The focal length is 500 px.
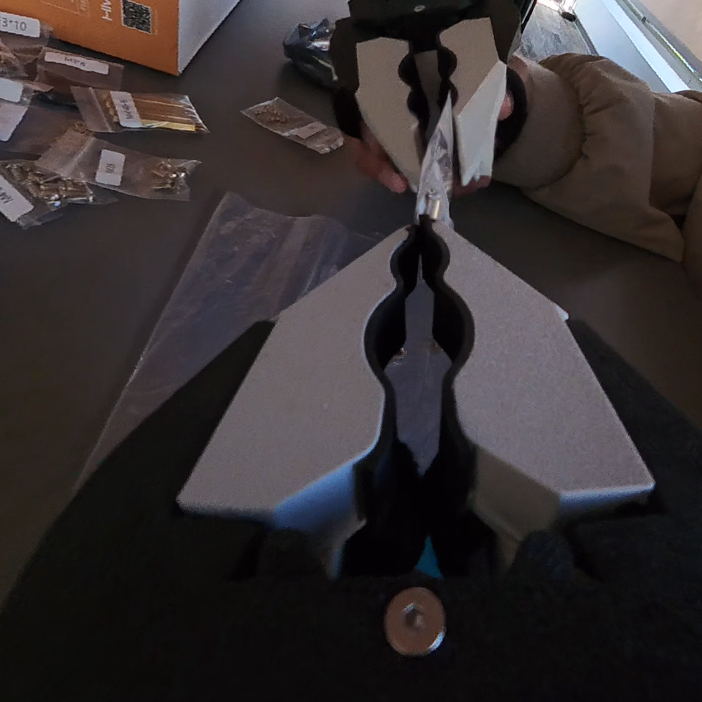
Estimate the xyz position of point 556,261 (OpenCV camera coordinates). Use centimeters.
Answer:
(14.3, -6.2, 31.8)

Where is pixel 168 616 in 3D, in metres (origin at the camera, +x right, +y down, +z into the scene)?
(-0.017, 0.026, 0.059)

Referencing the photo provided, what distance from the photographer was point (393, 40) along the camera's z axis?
214mm

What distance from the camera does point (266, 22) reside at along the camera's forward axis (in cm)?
41.6

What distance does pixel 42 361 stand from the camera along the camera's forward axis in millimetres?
196

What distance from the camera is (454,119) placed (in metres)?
0.173

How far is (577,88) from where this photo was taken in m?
0.311

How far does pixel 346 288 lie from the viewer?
10.5 cm

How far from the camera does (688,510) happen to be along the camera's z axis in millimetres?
62

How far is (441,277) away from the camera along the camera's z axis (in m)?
0.105

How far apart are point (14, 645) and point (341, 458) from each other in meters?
0.037

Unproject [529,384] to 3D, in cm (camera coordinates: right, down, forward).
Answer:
(3.0, 0.5, 8.0)

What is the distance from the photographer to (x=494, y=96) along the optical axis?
0.181 m
